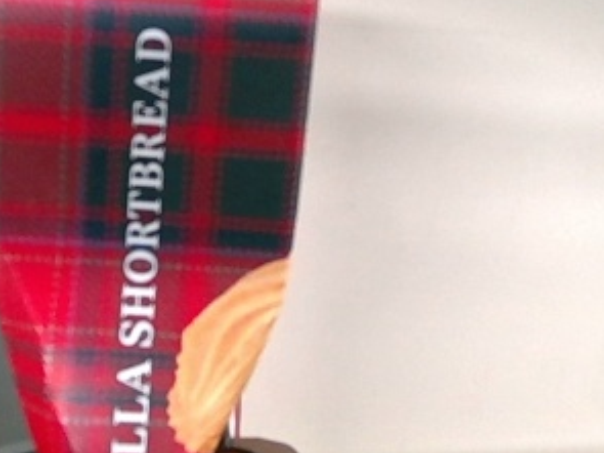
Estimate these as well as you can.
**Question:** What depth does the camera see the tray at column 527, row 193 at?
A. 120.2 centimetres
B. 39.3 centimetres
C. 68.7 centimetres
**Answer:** B

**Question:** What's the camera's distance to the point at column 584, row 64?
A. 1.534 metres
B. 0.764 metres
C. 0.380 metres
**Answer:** C

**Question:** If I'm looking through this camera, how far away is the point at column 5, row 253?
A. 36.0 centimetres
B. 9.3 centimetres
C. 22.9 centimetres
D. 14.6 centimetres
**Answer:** B

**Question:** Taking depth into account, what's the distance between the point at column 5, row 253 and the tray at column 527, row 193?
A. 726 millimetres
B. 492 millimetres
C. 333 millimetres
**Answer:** C

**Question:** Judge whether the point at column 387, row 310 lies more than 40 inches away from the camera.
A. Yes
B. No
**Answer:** B

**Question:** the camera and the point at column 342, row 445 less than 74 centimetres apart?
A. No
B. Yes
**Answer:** B

